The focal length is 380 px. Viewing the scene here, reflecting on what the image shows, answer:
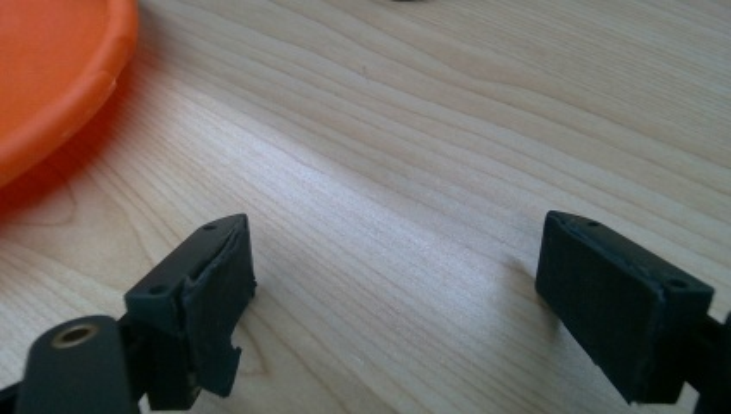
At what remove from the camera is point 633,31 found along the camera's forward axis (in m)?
0.153

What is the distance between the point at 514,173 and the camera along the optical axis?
0.120 m

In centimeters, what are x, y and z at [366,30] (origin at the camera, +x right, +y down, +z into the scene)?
(0.1, -7.3, 15.4)

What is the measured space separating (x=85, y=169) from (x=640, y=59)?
0.205m

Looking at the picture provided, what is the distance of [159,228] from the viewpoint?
0.364ft

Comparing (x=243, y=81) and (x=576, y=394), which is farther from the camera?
(x=243, y=81)

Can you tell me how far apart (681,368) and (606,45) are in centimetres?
13.5

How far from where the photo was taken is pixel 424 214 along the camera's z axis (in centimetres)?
11.3

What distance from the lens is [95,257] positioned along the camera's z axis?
0.106 meters

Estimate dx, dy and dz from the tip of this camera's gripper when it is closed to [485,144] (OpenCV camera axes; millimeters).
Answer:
(32, -28, 13)

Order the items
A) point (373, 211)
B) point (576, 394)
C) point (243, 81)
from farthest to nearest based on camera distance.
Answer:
point (243, 81)
point (373, 211)
point (576, 394)

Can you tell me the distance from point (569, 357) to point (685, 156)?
0.083 m

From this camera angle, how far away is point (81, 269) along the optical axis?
105 millimetres

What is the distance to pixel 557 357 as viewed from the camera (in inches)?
3.70

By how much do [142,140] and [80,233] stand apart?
36 mm

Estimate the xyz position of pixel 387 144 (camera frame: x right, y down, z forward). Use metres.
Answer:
(0.007, -0.021, 0.126)

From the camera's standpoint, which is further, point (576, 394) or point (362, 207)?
point (362, 207)

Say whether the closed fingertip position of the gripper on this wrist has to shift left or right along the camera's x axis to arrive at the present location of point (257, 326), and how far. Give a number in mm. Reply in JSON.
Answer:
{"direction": "left", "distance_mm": 37}

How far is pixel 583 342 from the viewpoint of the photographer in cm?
7.4

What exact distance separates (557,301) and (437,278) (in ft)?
0.100

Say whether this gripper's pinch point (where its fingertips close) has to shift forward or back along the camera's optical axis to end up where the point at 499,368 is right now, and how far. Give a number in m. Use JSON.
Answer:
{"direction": "back", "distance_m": 0.019}

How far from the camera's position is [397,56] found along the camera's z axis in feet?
0.481

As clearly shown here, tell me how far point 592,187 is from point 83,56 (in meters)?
0.187

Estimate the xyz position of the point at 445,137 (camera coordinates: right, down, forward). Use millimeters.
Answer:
(27, -24, 127)

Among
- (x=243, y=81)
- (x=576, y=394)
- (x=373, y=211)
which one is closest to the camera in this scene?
(x=576, y=394)

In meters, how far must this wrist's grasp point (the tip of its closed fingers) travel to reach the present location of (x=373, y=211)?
0.008
